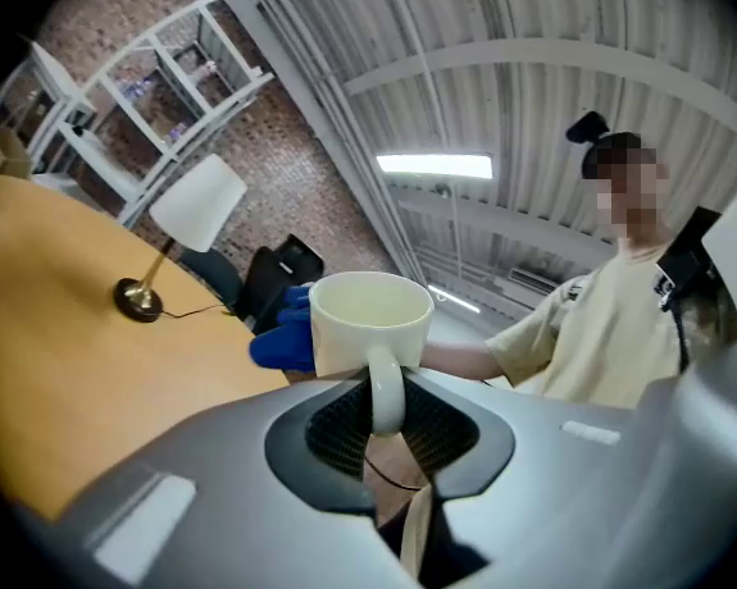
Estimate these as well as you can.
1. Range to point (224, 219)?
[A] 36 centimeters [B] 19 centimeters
A
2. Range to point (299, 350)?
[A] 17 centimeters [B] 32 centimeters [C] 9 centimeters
A
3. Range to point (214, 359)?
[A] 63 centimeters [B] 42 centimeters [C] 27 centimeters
B
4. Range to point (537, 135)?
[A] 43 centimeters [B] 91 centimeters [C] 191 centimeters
B
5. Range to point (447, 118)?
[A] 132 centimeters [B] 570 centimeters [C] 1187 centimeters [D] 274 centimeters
A
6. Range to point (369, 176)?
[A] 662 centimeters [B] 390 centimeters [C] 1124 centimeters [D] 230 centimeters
D
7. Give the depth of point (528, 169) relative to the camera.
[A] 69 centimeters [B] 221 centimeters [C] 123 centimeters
C
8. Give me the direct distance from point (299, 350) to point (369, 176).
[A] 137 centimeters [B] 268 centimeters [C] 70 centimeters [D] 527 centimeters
B
